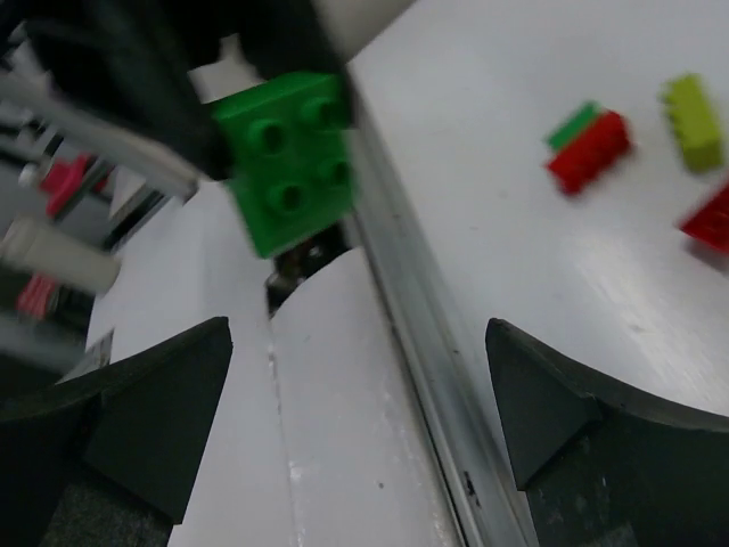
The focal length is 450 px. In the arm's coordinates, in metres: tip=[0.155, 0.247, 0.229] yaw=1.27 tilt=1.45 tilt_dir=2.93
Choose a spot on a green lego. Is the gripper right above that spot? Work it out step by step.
Green lego: pixel (292, 187)
Where the gripper would land: (554, 434)
Error right in the picture ≈ 0.012 m (measured parallel to the ground, though from here the point appears left of the landing spot)
Error up in the picture ≈ 0.022 m
Picture right, in the arm's axes = (cos(yaw), sin(yaw)) = (cos(1.27), sin(1.27)) = (0.296, 0.955)
Picture up, in the arm's axes = (-sin(yaw), cos(yaw)) = (-0.955, 0.296)
Move = error right × picture right + error up × picture up = 0.012 × (0.296, 0.955) + 0.022 × (-0.955, 0.296) = (-0.017, 0.018) m
Target = tip + move = (0.155, 0.247) + (-0.017, 0.018) = (0.138, 0.265) m
Length of the move = √((-0.017)² + 0.018²) = 0.025 m
Lined up (within 0.02 m)? 0.025 ≥ 0.02, so no
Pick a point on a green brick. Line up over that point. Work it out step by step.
Green brick: pixel (586, 114)
Where the gripper would land: (554, 434)
Error right in the picture ≈ 0.082 m
Error up in the picture ≈ 0.229 m
Picture right, in the arm's axes = (cos(yaw), sin(yaw)) = (cos(1.27), sin(1.27)) = (0.296, 0.955)
Picture up, in the arm's axes = (-sin(yaw), cos(yaw)) = (-0.955, 0.296)
Move = error right × picture right + error up × picture up = 0.082 × (0.296, 0.955) + 0.229 × (-0.955, 0.296) = (-0.194, 0.146) m
Target = tip + move = (0.155, 0.247) + (-0.194, 0.146) = (-0.039, 0.393) m
Length of the move = √((-0.194)² + 0.146²) = 0.243 m
Lined up before the move (within 0.02 m)? 0.243 ≥ 0.02, so no
